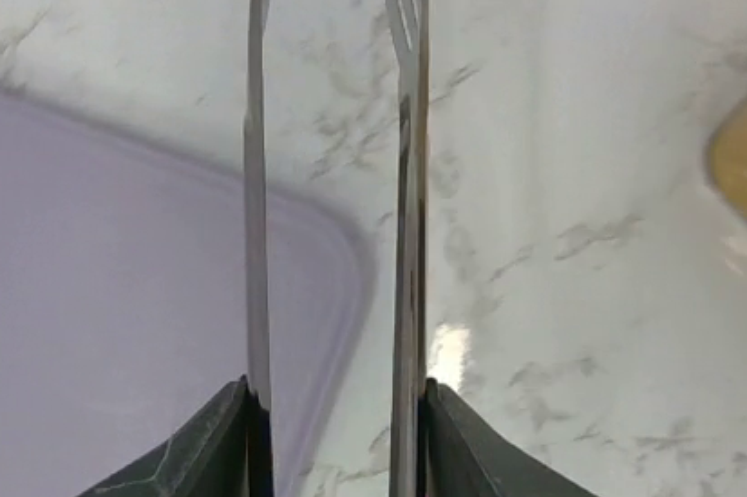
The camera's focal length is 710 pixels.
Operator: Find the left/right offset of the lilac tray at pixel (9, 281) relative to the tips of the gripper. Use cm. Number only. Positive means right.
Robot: -14.2
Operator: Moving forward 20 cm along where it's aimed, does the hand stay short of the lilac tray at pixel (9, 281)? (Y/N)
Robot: N.
